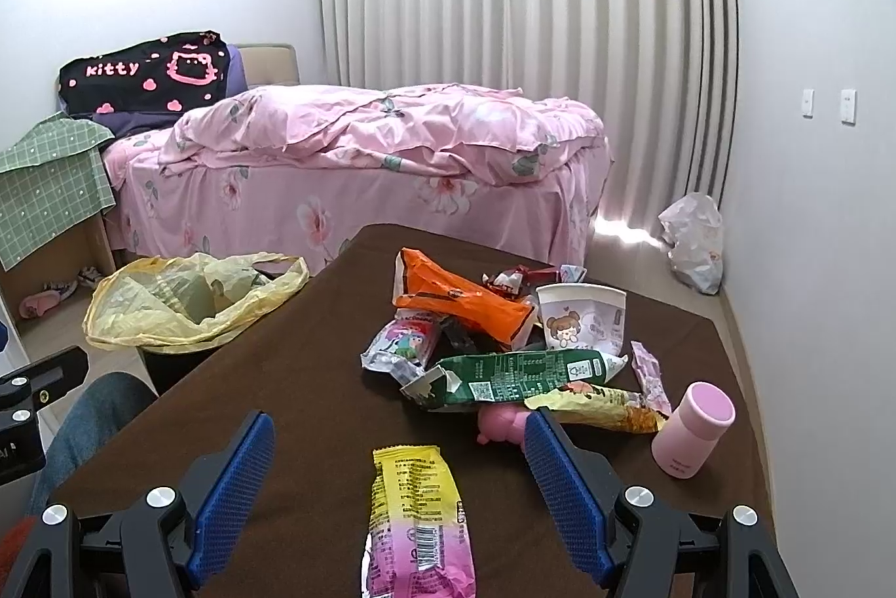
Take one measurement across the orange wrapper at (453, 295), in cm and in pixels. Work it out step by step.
Real span ≈ 13.7 cm
Endpoints: (395, 274), (532, 324)
Span in pixels = √((532 − 395)² + (324 − 274)²) = 146 px
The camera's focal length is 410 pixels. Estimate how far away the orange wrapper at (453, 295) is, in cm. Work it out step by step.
Depth = focal length × real span / span in pixels = 410 × 13.7 / 146 = 38.5 cm
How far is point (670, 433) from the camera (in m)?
0.262
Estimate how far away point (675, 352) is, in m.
0.404
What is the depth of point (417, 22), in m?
2.129
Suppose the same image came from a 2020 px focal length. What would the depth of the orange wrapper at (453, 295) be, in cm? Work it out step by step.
Depth = focal length × real span / span in pixels = 2020 × 13.7 / 146 = 189.5 cm
